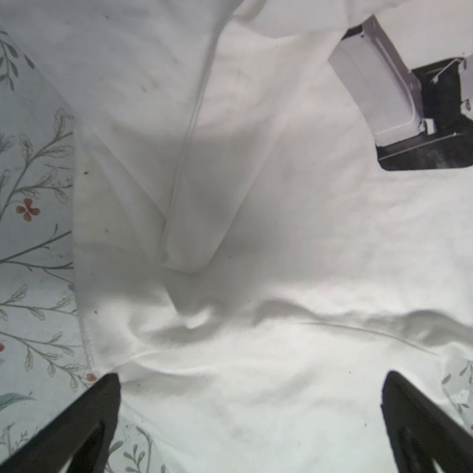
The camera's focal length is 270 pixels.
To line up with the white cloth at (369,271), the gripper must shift right.
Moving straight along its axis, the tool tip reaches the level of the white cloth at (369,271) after 8.0 centimeters.
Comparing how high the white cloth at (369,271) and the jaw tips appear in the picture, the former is higher.
